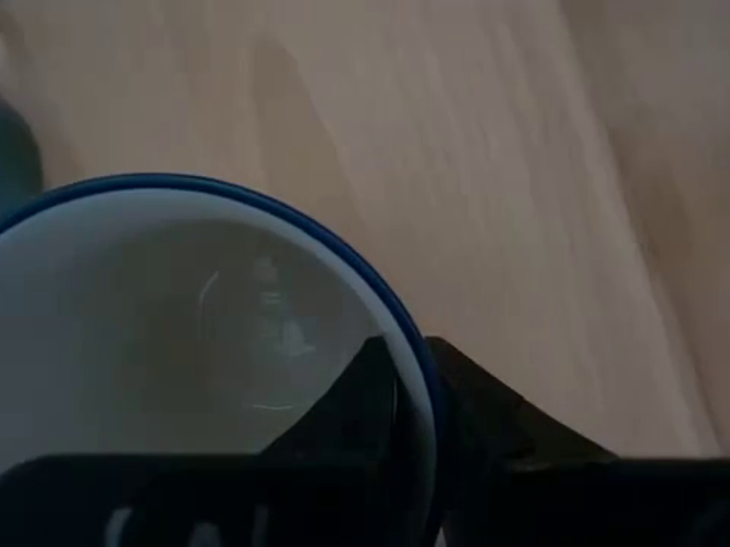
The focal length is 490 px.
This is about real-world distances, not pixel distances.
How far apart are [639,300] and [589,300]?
0.063 feet

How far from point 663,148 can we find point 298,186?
0.164 meters

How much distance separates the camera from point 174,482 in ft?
0.112

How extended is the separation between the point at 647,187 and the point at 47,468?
246 millimetres

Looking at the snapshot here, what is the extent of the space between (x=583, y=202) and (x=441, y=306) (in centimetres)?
6.5

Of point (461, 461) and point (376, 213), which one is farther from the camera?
point (376, 213)

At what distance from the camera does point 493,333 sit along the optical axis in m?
0.191

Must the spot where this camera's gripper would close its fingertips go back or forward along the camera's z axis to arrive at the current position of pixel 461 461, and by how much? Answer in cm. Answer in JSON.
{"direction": "back", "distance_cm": 3.5}

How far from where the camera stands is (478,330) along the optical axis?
0.627 ft

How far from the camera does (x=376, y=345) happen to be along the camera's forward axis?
10.0 centimetres

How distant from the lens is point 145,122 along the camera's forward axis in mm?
184

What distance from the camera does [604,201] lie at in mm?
183

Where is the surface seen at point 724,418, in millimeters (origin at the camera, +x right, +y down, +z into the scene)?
(174, 70, 233)

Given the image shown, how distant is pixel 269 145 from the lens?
0.607 feet

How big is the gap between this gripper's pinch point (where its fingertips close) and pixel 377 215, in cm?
8.9

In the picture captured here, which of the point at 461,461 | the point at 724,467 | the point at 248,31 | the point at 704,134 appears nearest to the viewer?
the point at 724,467

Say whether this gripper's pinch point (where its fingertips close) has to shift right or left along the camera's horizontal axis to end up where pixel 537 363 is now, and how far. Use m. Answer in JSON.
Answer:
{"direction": "right", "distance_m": 0.057}

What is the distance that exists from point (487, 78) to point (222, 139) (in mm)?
100

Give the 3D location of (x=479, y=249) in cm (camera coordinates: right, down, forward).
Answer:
(4.4, -0.9, 18.7)

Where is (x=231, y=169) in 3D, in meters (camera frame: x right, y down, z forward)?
(-0.050, -0.039, 0.186)

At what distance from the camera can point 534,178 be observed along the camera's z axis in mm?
182

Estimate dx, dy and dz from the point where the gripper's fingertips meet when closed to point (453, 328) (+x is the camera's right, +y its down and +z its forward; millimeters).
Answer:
(24, 1, 82)

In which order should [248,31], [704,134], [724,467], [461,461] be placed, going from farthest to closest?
1. [704,134]
2. [248,31]
3. [461,461]
4. [724,467]

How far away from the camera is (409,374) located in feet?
0.269

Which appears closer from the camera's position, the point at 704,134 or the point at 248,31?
the point at 248,31

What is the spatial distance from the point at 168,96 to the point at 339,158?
0.068 meters
